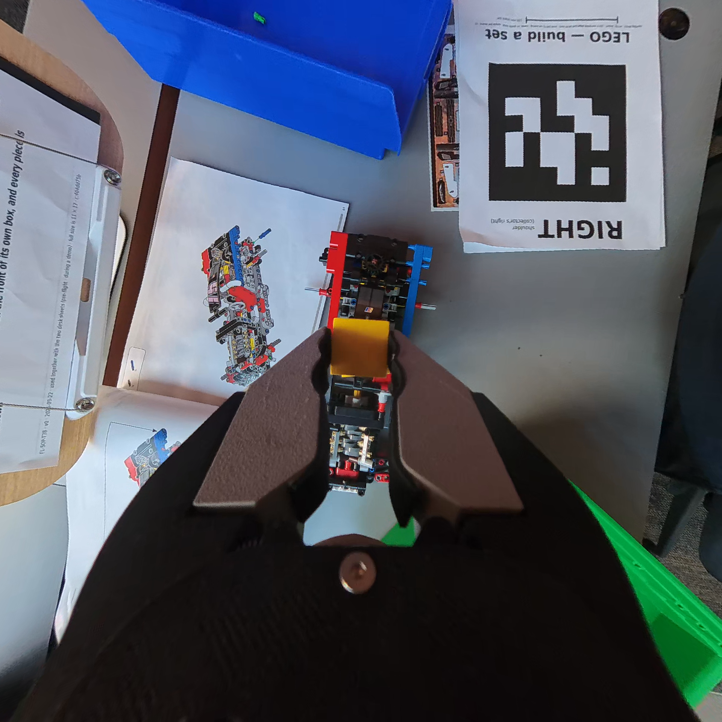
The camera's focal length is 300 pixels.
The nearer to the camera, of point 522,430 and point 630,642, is point 630,642.
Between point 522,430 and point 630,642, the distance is 31 centimeters.
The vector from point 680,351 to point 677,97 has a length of 28 centimeters.
